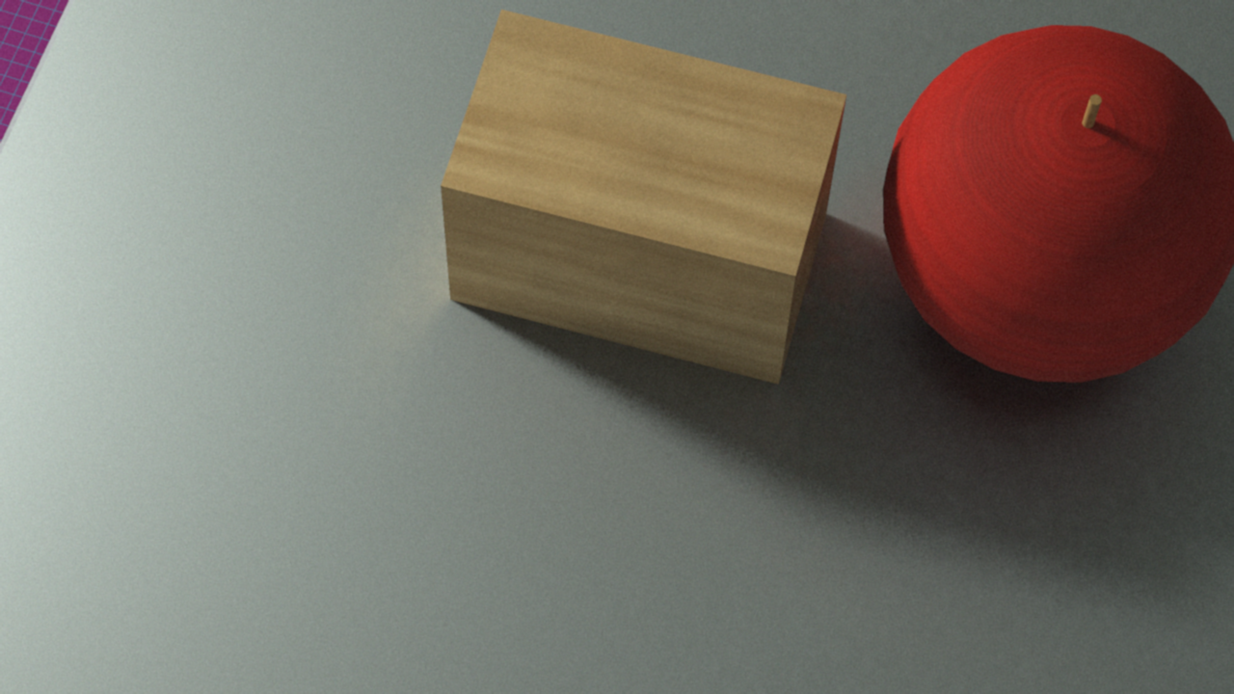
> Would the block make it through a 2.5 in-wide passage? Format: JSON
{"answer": false}
